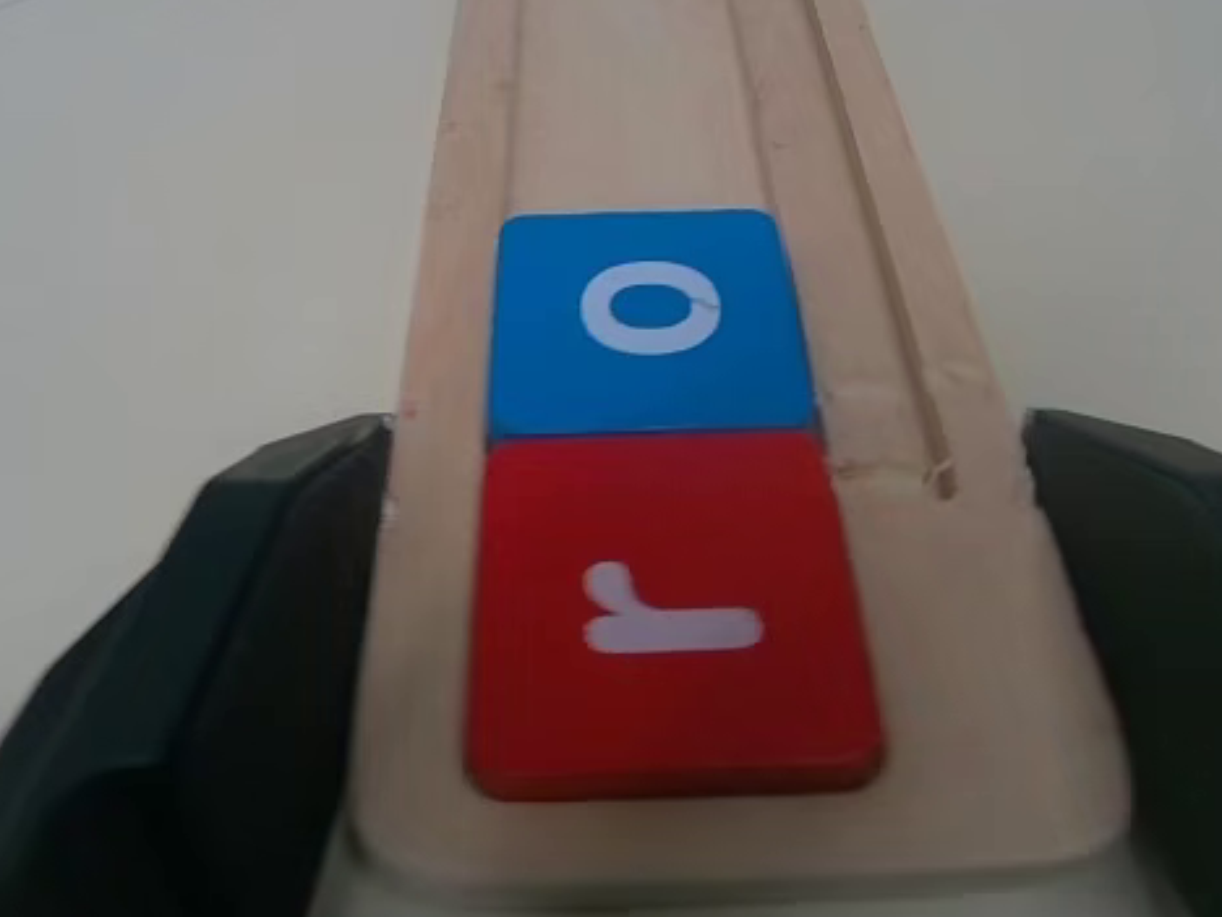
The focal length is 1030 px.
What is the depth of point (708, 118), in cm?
14.4
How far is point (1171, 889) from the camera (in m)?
0.08
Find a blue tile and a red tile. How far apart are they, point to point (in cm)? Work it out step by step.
Blue tile: at (643, 322), depth: about 10.7 cm
Red tile: at (742, 691), depth: about 7.9 cm
Offset in the image plane: about 3.0 cm
Depth offset = 10.7 - 7.9 = 2.8 cm
Straight-line distance = sqrt(offset in the image plane^2 + depth offset^2) = sqrt(3.0^2 + 2.8^2) = 4.1 cm
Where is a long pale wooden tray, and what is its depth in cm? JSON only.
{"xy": [667, 43], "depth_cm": 15.7}
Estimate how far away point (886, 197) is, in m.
0.13
